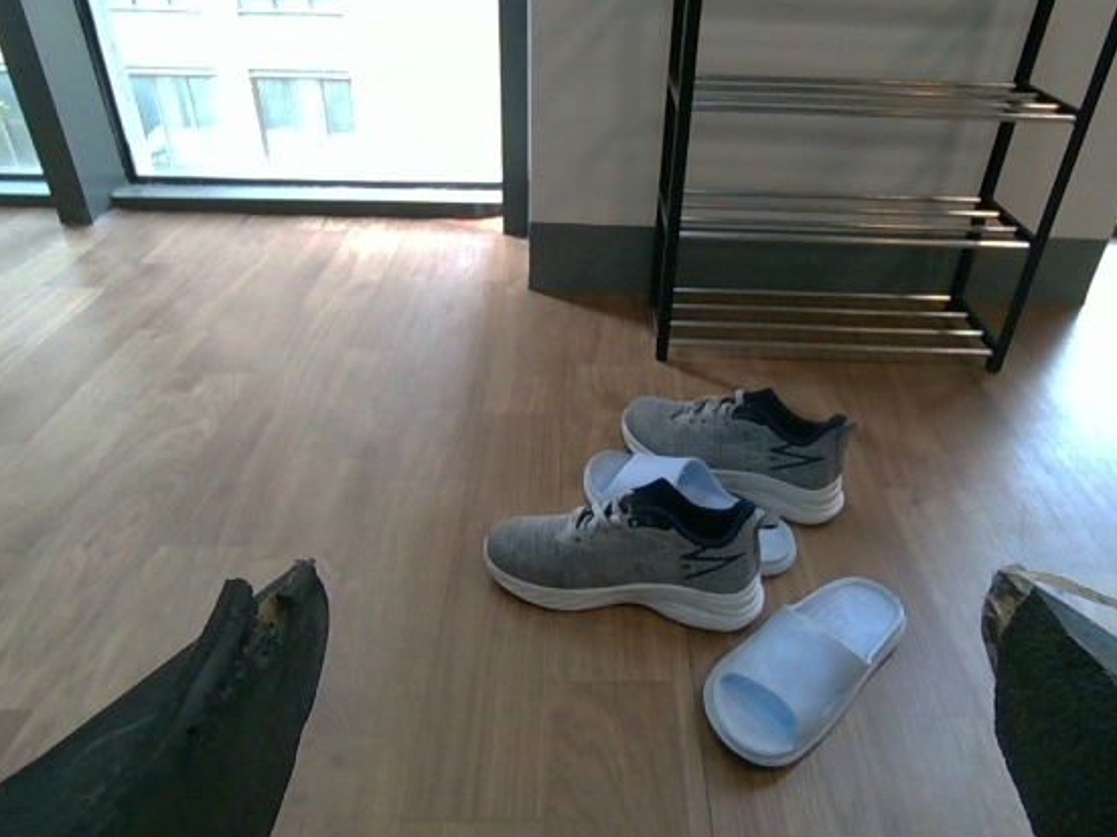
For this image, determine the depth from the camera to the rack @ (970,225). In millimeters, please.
Its depth is about 1229 millimeters.
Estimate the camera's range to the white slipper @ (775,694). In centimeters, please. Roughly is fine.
It's 63 centimeters away.
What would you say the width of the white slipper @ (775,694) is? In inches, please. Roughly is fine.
Roughly 3 inches.
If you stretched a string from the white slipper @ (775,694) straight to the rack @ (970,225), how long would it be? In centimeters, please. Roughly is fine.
91 centimeters
